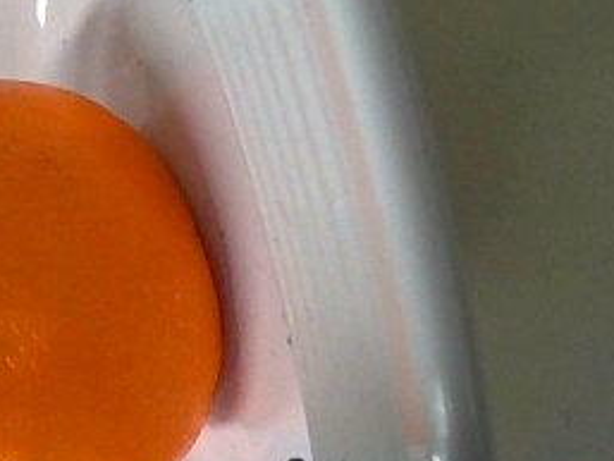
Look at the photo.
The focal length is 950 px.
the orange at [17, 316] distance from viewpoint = 13.0cm
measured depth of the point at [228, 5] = 6.7cm
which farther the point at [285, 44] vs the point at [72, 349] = the point at [72, 349]
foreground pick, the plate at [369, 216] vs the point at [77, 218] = the plate at [369, 216]
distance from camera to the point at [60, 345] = 13.1cm
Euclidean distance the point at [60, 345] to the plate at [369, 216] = 8.4cm
